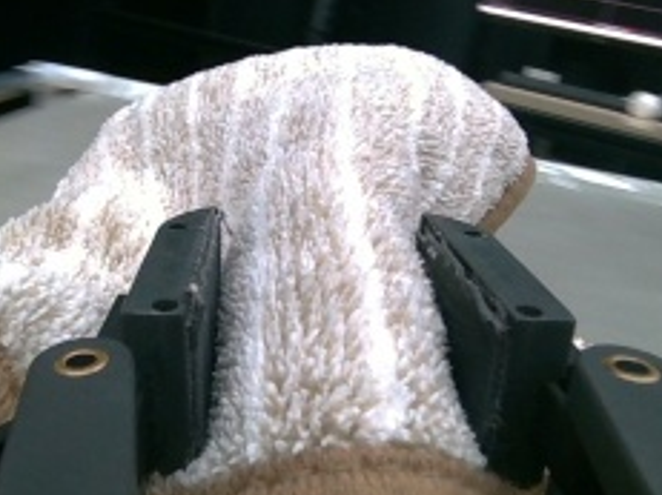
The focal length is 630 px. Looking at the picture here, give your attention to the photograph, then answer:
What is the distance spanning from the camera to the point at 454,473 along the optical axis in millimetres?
80

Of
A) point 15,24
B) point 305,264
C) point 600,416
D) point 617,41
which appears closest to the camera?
point 600,416

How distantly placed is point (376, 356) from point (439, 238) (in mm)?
31

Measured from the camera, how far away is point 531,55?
5.231ft

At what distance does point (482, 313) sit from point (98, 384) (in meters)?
0.051

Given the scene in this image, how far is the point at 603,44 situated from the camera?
1560 mm

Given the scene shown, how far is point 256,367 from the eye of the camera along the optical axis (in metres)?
0.089

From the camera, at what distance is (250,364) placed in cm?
8.9

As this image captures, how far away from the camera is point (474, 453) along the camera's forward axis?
0.085 meters

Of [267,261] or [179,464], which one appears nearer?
[179,464]

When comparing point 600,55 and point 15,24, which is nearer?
point 15,24

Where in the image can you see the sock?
(322,170)

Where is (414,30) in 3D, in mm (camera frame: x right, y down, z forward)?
(223, -596, 1729)

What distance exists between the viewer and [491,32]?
60.99 inches

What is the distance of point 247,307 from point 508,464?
4.3 cm

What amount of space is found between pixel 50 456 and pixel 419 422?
0.046 metres

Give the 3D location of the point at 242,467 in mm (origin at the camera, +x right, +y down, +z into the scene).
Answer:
(-12, 29, 80)

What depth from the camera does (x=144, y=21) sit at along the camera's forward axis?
1.377 meters
